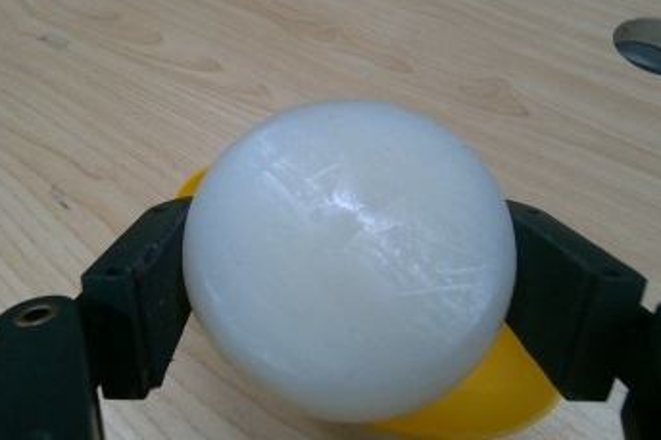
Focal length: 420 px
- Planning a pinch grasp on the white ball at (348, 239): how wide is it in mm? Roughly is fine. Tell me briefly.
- 59 millimeters, roughly.
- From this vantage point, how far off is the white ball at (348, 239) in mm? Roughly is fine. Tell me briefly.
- About 72 millimeters from the camera.
